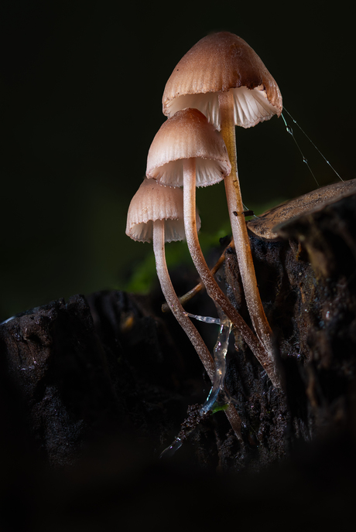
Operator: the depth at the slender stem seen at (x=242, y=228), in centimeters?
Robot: about 7.7 cm
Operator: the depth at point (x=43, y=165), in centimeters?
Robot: about 11.0 cm
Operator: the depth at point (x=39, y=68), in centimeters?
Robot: about 10.8 cm
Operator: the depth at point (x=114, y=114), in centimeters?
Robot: about 11.3 cm
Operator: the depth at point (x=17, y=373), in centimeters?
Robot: about 7.5 cm
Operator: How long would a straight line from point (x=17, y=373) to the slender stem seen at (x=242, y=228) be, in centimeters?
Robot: about 5.0 cm
